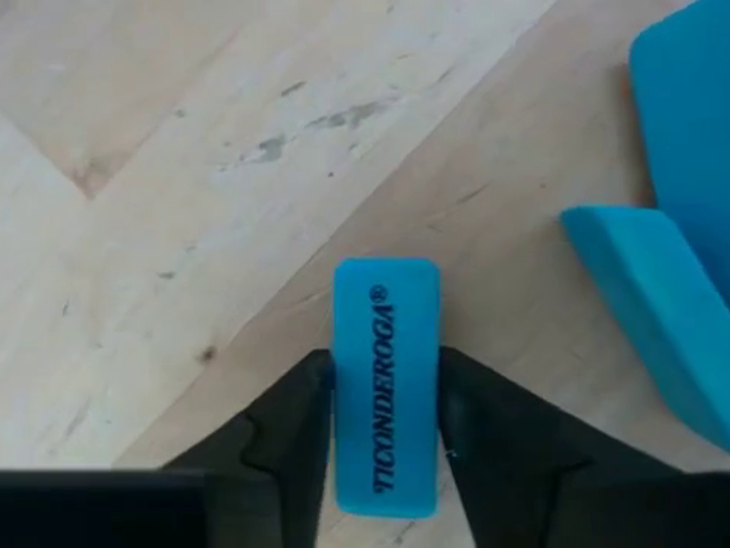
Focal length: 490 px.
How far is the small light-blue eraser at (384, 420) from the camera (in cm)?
10.3
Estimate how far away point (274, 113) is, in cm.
11.0
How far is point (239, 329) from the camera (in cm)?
11.7
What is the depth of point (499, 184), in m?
0.105
